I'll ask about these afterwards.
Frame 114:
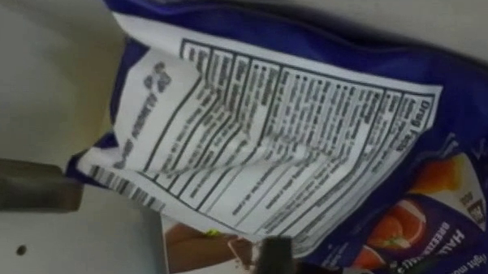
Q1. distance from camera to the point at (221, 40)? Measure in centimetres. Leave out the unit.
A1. 17.2

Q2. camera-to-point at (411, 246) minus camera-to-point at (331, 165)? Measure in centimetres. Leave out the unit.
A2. 6.0

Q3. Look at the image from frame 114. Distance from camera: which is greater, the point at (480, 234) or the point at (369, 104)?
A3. point at (480, 234)

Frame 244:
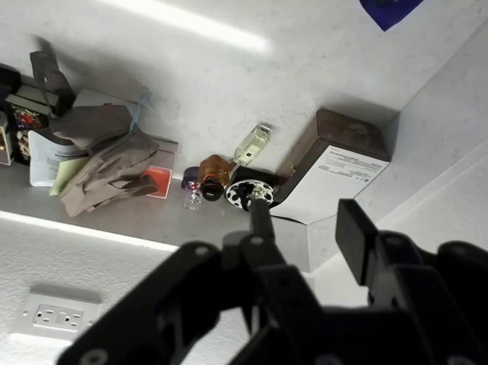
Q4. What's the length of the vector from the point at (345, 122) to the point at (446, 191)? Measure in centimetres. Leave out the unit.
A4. 18.7

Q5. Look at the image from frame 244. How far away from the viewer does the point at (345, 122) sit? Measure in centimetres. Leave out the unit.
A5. 60.4

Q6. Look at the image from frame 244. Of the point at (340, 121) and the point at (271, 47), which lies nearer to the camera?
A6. point at (271, 47)

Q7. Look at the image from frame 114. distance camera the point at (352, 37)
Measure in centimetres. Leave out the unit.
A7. 18.7

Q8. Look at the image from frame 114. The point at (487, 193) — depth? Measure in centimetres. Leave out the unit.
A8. 18.8

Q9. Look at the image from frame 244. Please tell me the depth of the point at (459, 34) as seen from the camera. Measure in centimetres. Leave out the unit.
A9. 49.6

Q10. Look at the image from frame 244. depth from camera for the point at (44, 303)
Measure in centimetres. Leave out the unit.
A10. 57.1

